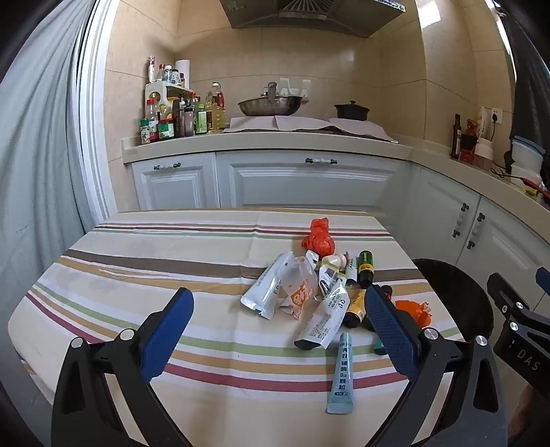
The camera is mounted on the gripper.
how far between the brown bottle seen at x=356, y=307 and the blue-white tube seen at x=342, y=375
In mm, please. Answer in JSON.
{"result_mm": 84}
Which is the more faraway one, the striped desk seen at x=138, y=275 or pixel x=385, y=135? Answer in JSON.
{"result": "pixel x=385, y=135"}
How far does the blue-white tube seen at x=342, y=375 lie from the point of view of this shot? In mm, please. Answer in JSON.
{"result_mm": 158}
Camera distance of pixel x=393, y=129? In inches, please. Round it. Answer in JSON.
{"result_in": 39}
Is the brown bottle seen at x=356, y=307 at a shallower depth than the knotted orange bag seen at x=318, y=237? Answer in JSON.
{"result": true}
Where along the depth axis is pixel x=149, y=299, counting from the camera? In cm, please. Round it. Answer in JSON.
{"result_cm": 24}
